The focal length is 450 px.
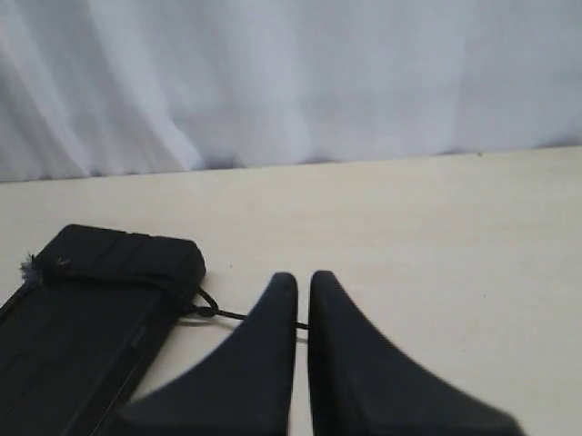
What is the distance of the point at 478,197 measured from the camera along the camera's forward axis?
0.62 m

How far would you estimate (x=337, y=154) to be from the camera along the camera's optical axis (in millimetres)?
758

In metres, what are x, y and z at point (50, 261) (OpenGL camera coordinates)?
(-0.287, -0.073, -0.543)

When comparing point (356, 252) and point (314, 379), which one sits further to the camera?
point (356, 252)

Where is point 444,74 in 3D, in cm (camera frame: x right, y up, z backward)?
(21.7, 17.6, -63.4)

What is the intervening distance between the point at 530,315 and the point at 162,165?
624 millimetres

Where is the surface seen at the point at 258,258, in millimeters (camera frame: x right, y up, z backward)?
(-41, -78, -597)

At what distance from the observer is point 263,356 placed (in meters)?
0.07

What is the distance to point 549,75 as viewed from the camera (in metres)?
0.61

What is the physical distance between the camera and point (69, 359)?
436 mm

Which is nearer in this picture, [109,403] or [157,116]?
[109,403]

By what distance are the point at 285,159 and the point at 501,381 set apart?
0.48m

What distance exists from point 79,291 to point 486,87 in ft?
1.94

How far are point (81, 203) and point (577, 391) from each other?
723mm

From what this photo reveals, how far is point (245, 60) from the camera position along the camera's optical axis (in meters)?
0.67

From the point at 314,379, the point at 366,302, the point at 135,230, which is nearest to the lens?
the point at 314,379

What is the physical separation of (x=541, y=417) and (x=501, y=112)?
1.397 feet

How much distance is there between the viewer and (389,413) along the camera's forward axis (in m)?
0.06

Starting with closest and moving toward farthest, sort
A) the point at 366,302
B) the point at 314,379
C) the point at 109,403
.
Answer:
the point at 314,379
the point at 109,403
the point at 366,302

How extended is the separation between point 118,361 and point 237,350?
1.319 ft

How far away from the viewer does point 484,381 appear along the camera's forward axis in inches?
16.80

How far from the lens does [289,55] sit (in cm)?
65.1

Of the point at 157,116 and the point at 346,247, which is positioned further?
the point at 157,116
